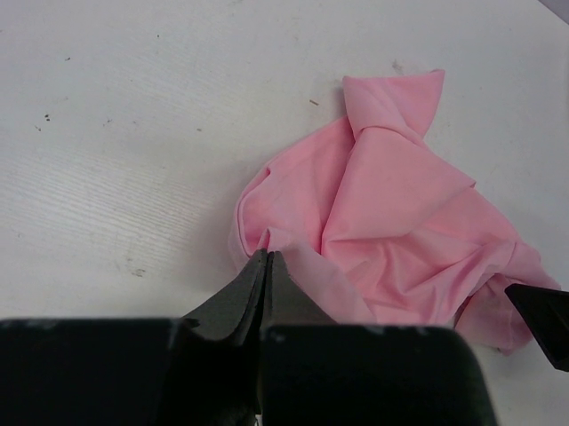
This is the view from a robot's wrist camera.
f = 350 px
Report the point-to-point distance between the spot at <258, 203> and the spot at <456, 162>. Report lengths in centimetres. 27.5cm
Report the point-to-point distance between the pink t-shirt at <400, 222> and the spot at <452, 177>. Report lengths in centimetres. 6.9cm
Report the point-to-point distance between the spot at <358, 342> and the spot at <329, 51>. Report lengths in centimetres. 39.2cm
